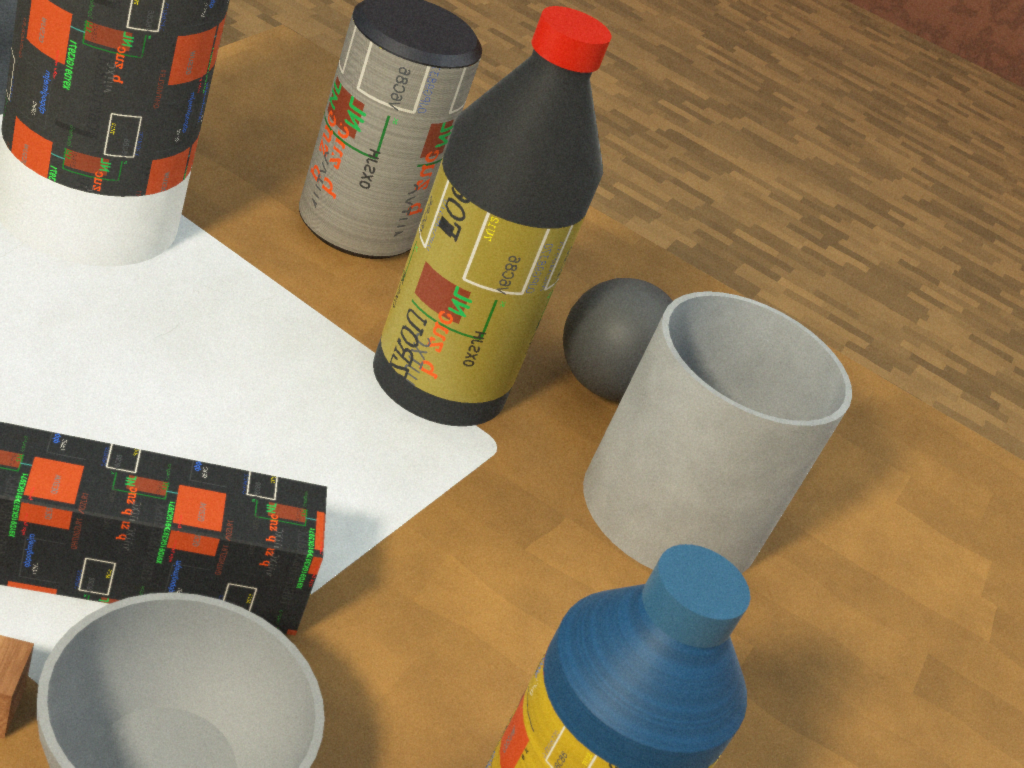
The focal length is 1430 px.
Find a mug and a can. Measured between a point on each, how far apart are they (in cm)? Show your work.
Mug: pixel (708, 441), depth ≈ 59.1 cm
Can: pixel (387, 125), depth ≈ 69.5 cm
Difference across the image ≈ 20.6 cm
Depth difference = 69.5 - 59.1 = 10.4 cm
Distance = √(difference across the image² + depth difference²) = √(20.6² + 10.4²) = 23.1 cm
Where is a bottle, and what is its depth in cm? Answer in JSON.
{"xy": [638, 674], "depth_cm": 42.9}
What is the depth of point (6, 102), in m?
0.65
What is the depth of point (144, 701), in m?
0.49
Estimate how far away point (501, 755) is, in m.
0.48
